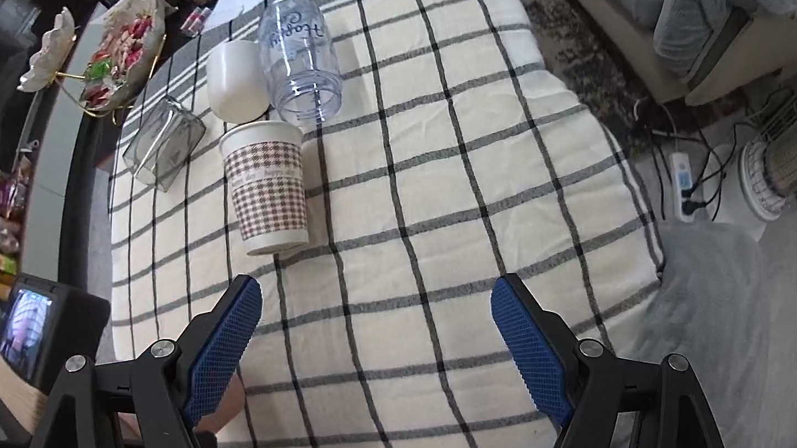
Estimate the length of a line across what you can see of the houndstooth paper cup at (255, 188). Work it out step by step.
Actual size ≈ 5.8 cm
Endpoints: (229, 193), (303, 181)
Apparent size = √((303 - 229)² + (193 - 181)²) = 75 px
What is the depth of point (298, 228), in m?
0.244
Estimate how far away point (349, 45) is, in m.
0.325
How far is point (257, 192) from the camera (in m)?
0.235
